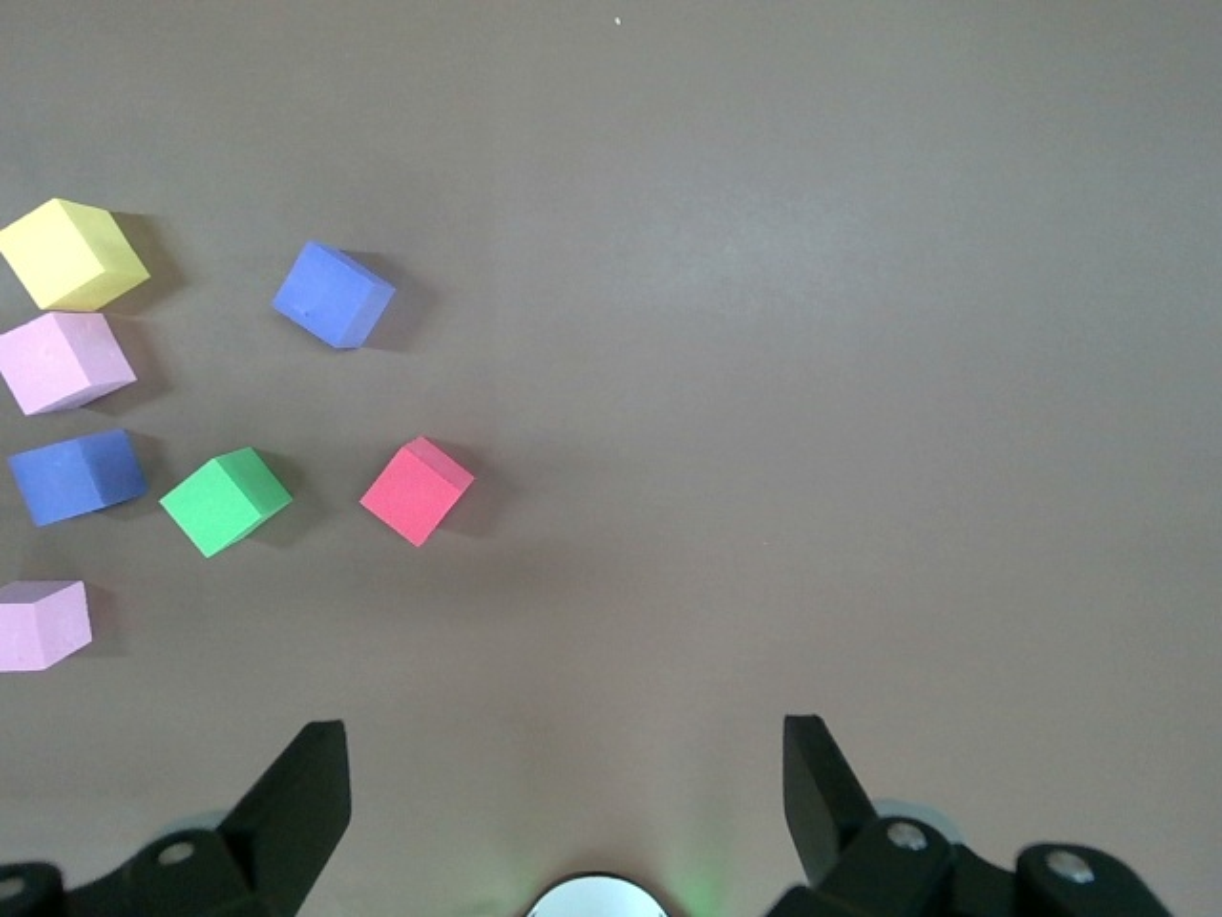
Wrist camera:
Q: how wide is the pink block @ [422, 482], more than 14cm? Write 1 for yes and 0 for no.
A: 0
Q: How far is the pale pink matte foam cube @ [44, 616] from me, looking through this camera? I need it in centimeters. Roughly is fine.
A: ~62cm
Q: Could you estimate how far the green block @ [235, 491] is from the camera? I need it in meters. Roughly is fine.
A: ~0.59m
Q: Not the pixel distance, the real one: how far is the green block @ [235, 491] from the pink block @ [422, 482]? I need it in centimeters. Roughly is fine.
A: ~15cm
